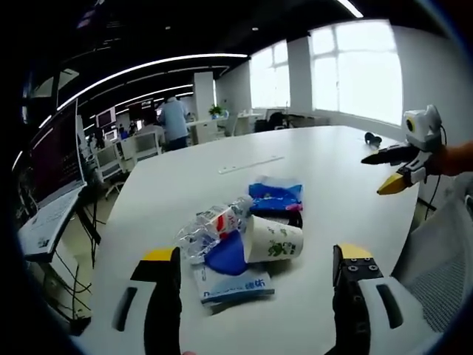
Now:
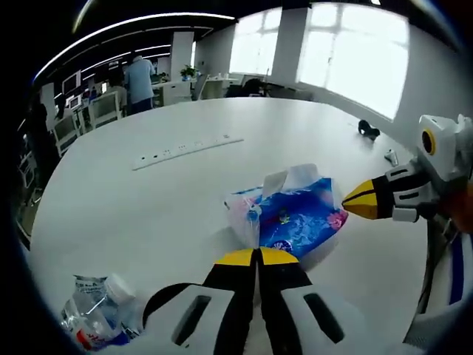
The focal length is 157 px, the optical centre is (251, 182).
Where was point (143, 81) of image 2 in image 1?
[179, 120]
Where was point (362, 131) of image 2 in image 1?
[368, 141]
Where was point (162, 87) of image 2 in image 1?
[194, 126]
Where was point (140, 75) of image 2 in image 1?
[175, 115]
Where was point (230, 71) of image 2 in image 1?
[253, 106]
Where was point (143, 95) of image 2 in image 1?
[180, 133]
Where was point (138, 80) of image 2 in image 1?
[174, 119]
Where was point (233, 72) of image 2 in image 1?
[256, 107]
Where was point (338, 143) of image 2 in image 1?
[345, 153]
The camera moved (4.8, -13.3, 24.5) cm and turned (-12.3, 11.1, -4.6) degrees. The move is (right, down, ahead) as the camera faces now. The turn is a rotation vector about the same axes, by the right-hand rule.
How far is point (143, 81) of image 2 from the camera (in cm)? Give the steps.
Match in image 1: (179, 120)
Lens distortion: too large to triangulate
Estimated depth ≈ 149.4 cm
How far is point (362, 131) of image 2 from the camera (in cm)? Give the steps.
Match in image 1: (368, 141)
Lens distortion: too large to triangulate
Estimated depth ≈ 74.4 cm
